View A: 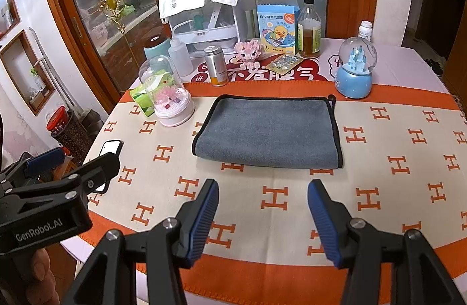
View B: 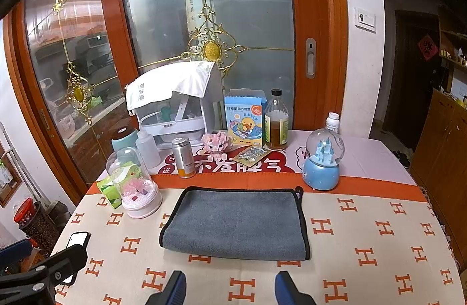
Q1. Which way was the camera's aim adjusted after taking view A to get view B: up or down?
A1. up

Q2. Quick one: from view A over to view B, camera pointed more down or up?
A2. up

